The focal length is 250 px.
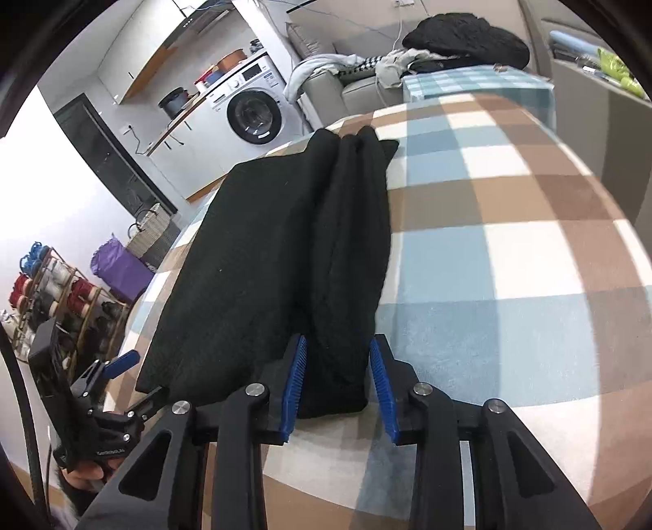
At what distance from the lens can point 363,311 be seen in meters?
0.157

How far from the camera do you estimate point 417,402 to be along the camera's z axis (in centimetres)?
7.0

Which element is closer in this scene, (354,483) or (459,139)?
(354,483)

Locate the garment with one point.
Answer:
(277, 253)

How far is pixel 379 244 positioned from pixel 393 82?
1.506 metres

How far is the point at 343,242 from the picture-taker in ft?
0.585

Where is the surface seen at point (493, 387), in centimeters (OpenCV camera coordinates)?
(8.5, 5.9, 10.7)

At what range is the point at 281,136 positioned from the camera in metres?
1.828

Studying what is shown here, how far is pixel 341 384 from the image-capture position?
131 mm

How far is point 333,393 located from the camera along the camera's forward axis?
0.422 ft

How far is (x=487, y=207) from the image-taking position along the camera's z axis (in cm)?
18.0

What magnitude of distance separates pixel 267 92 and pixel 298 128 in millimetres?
423

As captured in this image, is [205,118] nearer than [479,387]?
No

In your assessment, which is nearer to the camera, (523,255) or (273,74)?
(523,255)

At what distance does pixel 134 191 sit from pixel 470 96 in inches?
124.54

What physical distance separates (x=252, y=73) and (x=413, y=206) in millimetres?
2080

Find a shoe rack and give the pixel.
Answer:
(53,294)

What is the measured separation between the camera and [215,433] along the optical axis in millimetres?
60

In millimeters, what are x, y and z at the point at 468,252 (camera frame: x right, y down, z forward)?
(96, -20, 164)
